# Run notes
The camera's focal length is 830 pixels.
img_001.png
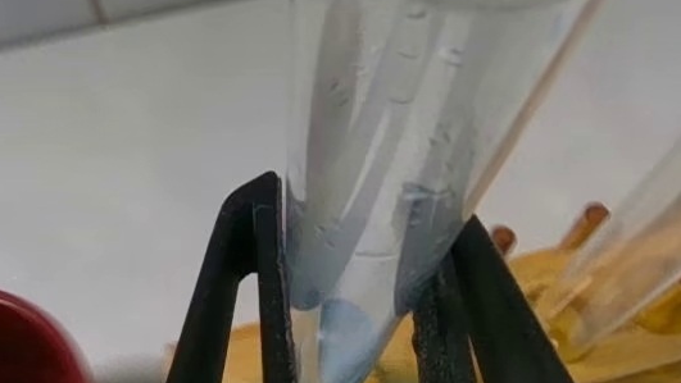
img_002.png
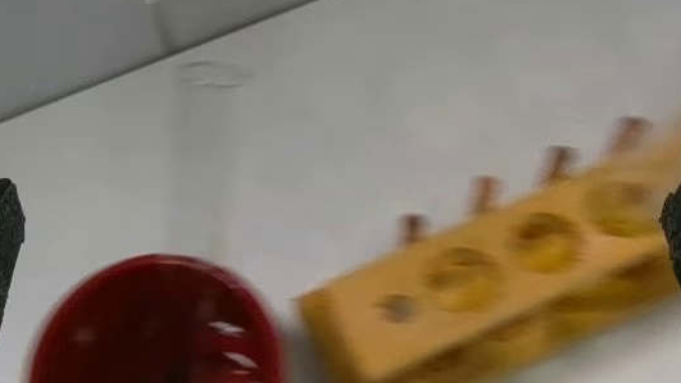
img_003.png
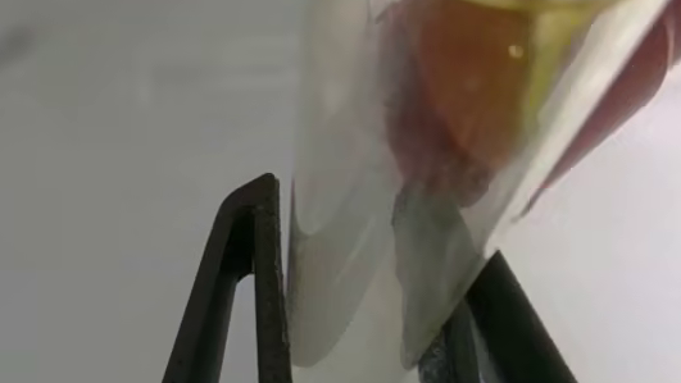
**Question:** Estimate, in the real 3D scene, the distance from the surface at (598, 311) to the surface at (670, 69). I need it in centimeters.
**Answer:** 16.8 cm.

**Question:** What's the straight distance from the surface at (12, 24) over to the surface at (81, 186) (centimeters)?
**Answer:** 8.4 cm.

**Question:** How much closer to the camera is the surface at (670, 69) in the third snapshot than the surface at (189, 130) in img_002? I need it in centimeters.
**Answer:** 9.5 cm.

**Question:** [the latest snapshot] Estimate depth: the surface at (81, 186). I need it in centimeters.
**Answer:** 40.5 cm.

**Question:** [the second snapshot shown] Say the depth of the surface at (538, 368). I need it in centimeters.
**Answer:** 33.9 cm.

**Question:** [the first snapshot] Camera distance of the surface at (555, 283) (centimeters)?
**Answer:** 21.7 cm.

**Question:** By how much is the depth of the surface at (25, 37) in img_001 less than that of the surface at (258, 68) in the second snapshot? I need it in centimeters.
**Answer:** 5.9 cm.

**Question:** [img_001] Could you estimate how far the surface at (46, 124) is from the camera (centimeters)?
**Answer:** 34.1 cm.

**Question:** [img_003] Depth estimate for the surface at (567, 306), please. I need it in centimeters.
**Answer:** 45.4 cm.

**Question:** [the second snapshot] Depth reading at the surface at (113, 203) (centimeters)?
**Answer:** 38.1 cm.

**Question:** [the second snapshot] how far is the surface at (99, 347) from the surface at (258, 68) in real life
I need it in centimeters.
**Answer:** 18.1 cm.

